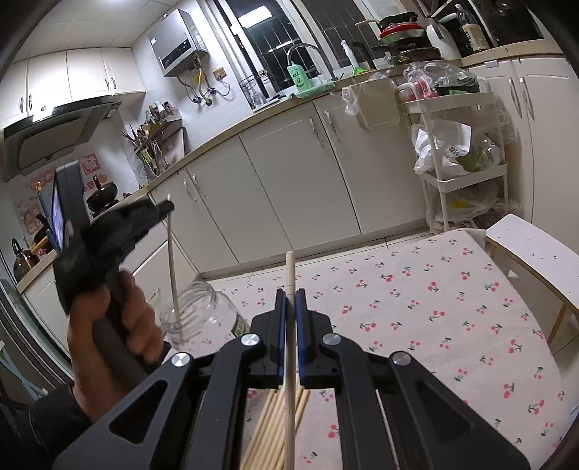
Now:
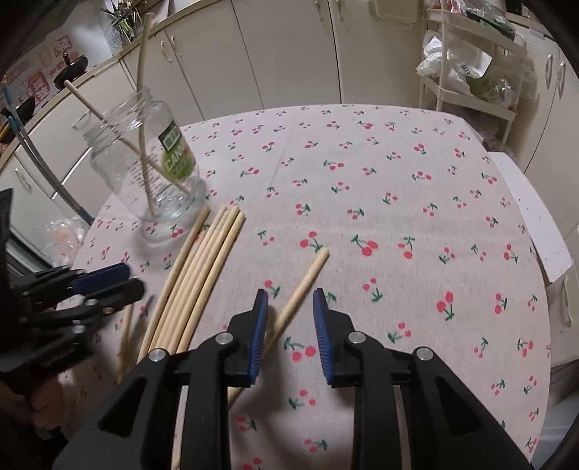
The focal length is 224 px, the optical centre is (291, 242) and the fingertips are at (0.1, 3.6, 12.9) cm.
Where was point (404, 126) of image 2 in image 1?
[417, 267]
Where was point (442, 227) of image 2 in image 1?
[456, 354]
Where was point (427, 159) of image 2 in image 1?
[440, 295]
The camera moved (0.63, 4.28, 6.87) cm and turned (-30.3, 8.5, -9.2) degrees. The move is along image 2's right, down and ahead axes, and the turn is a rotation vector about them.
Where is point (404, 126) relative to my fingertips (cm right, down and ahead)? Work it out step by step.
In image 1: (417, 267)
Lens distortion: too large to triangulate
Depth ≈ 20.1 cm
Right of the camera ≈ 12.6 cm
Down from the camera ≈ -12.9 cm
Offset = (right, down, depth) − fingertips = (12.6, -12.9, 20.1) − (0.1, 3.6, 12.9) = (12.5, -16.5, 7.2) cm
Between the fingers? no
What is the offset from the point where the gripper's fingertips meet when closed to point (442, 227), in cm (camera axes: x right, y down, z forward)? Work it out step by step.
In image 1: (456, 354)
Lens distortion: too large to triangulate
Depth ≈ 13.5 cm
Right of the camera ≈ 11.0 cm
Down from the camera ≈ -1.1 cm
Offset = (right, down, depth) − fingertips = (11.0, -1.1, 13.5) − (0.1, 3.6, 12.9) = (10.9, -4.7, 0.6) cm
Between the fingers? no
